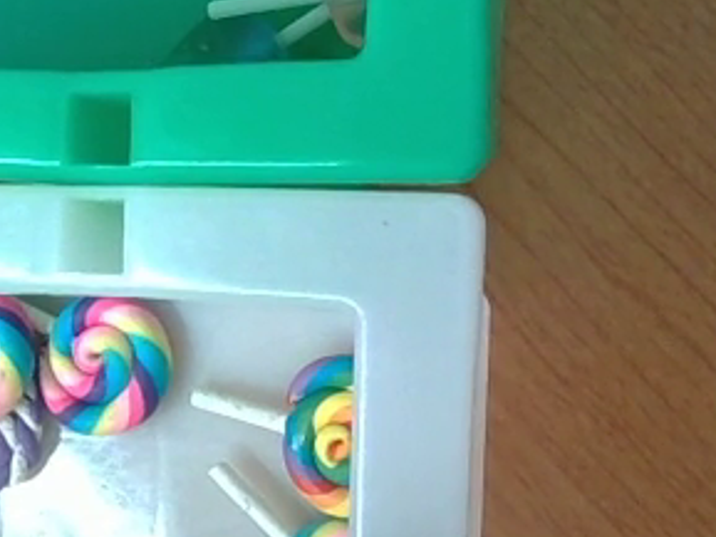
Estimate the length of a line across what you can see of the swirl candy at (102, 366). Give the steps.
Physical span ≈ 2.3 cm
Edge pixels: (40, 366), (169, 366)
Span in the image = 169 - 40 = 129 px
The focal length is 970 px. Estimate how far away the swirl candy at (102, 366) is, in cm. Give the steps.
Depth = focal length · physical span / span in the image = 970 · 2.3 / 129 = 17.3 cm
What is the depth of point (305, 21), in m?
0.161
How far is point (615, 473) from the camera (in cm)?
15.5
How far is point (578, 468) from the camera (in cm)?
15.7
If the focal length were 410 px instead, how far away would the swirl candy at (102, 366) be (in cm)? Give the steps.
Depth = focal length · physical span / span in the image = 410 · 2.3 / 129 = 7.3 cm
